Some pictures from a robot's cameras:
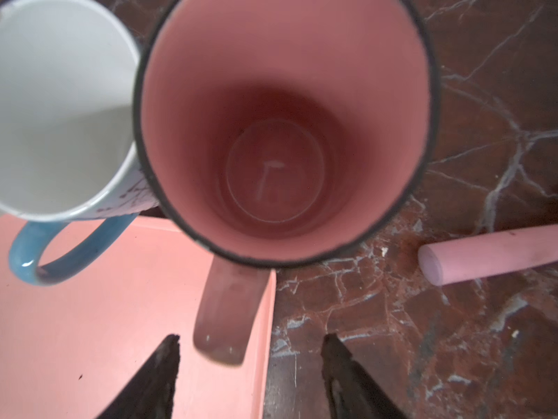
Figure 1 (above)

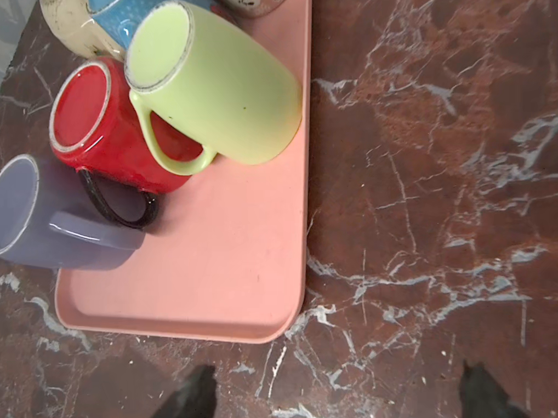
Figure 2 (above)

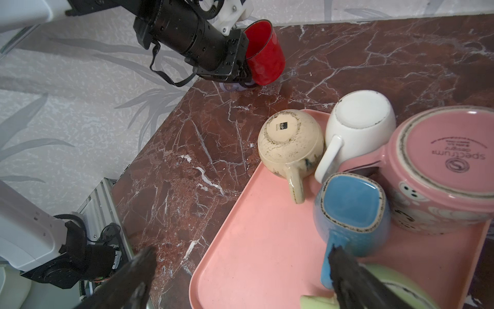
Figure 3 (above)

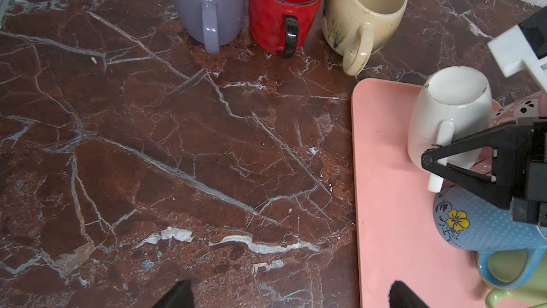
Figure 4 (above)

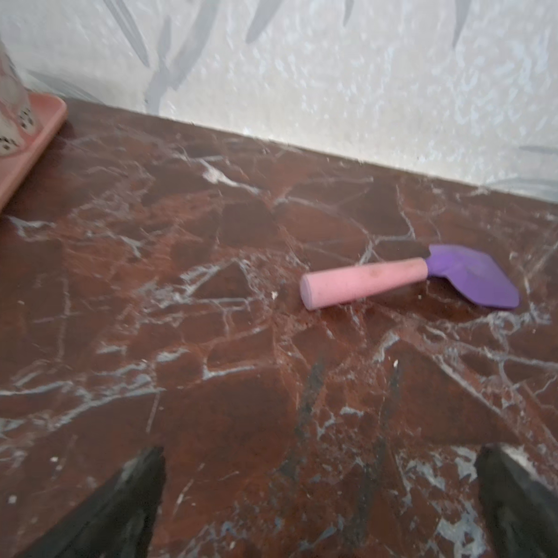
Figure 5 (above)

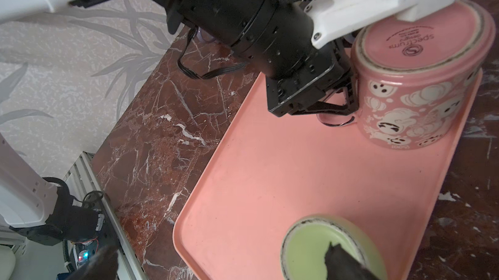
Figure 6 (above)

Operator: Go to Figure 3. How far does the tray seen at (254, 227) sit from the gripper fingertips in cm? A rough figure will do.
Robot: ~22 centimetres
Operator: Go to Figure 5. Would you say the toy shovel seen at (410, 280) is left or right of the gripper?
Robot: right
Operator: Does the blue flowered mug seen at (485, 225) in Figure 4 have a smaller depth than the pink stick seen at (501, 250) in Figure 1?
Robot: no
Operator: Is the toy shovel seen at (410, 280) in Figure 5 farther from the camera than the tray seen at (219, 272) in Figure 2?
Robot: no
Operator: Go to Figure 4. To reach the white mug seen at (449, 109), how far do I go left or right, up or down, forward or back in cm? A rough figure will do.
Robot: 16 centimetres to the right, 3 centimetres up and 17 centimetres forward
